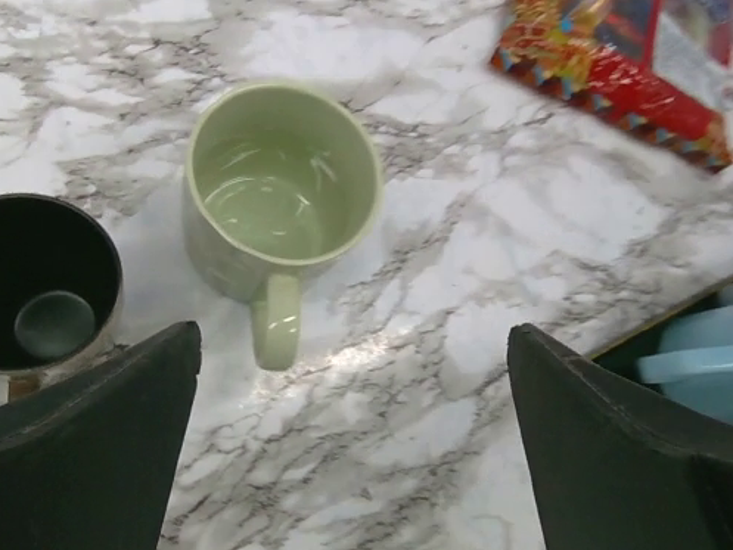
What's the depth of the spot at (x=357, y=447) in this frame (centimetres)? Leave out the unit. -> 31.6
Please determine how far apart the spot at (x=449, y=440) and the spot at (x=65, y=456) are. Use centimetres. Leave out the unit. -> 27.2
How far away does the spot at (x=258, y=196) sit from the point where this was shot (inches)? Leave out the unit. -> 13.0
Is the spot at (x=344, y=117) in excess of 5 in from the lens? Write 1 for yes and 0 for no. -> 1
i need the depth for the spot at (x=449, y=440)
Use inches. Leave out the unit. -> 13.2
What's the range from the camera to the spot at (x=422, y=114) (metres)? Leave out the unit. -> 0.396
